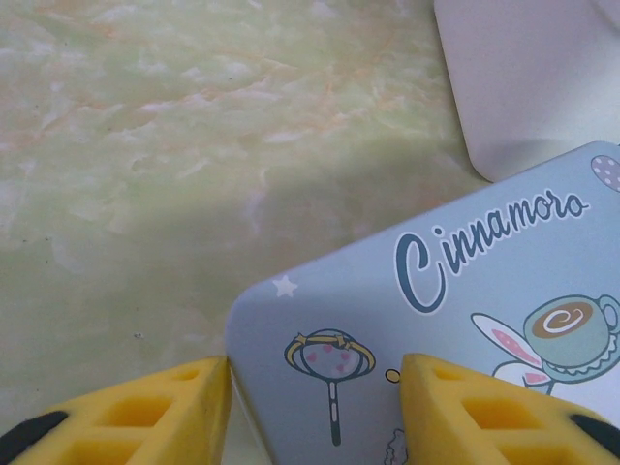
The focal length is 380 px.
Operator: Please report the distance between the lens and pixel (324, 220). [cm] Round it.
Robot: 20 centimetres
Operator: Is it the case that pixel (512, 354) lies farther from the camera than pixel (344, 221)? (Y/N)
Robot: N
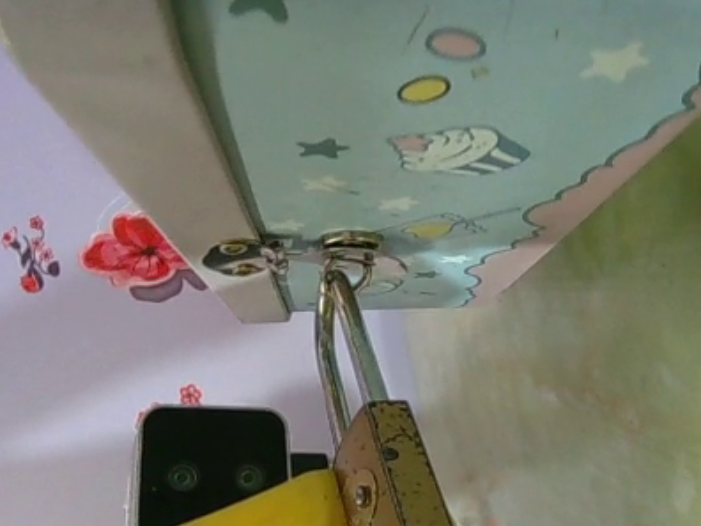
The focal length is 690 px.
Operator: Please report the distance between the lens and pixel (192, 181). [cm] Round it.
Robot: 10 centimetres
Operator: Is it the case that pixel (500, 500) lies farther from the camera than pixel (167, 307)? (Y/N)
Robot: N
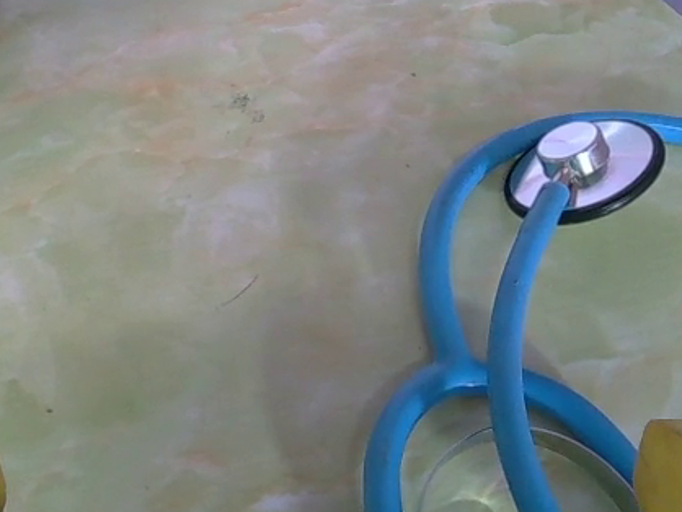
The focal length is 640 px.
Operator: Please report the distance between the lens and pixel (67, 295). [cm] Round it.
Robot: 18 centimetres
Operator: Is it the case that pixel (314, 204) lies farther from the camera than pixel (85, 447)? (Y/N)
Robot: Y
